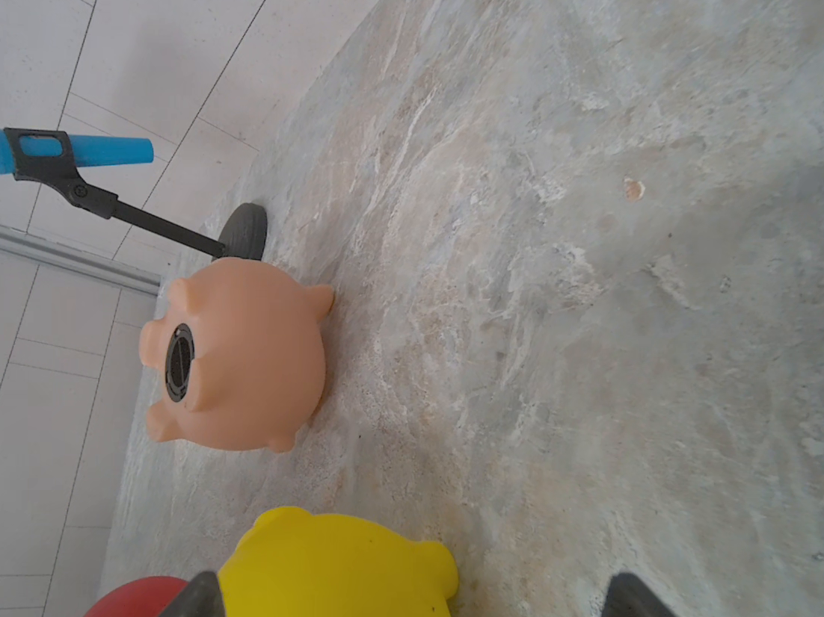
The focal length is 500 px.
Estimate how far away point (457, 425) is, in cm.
24.8
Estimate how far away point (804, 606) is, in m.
0.134
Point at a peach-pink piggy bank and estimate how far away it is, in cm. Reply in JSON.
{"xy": [237, 347], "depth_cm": 28.8}
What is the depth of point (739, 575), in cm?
14.7
